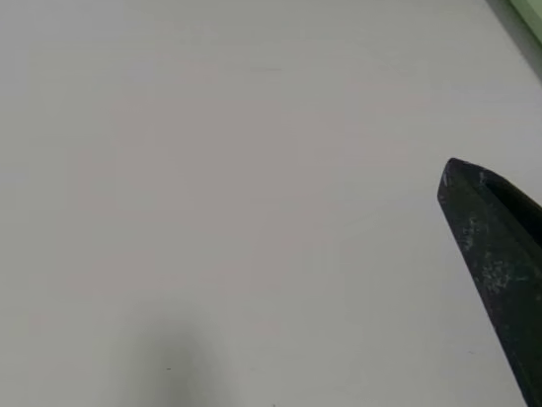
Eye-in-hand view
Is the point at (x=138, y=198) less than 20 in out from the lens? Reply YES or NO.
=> YES
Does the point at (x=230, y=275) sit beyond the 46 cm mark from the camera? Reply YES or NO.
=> NO
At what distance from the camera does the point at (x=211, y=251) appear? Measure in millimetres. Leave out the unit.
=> 230
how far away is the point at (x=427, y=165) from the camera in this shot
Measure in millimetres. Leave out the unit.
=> 287
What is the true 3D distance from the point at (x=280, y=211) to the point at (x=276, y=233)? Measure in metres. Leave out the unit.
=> 0.01
